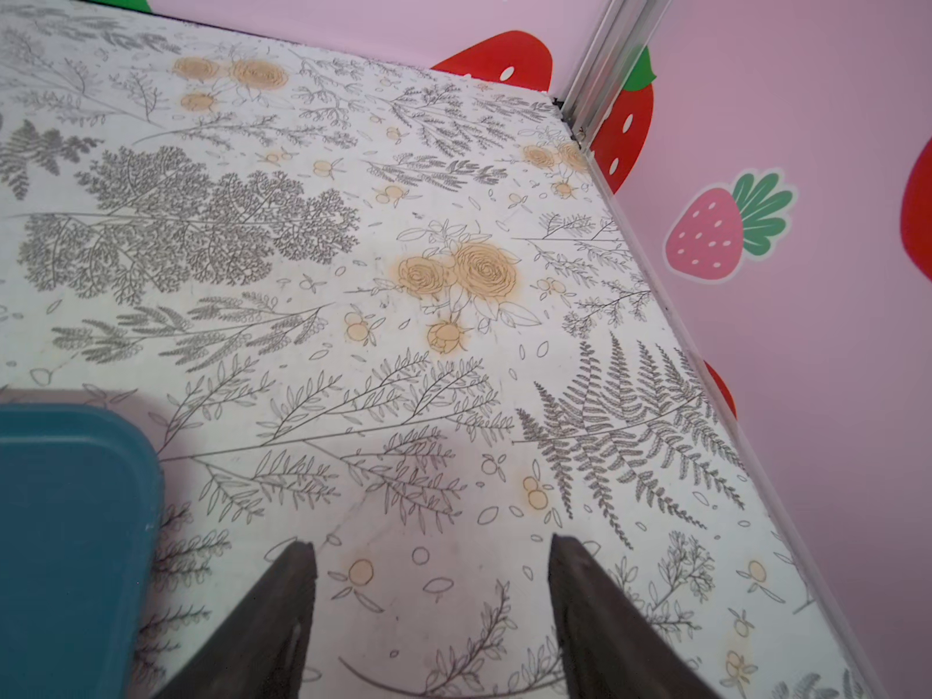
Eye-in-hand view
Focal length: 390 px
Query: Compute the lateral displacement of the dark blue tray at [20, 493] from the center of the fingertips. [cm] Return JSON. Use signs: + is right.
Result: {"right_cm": -13}
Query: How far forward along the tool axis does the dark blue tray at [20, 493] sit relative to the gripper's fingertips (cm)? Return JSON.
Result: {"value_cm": 3}
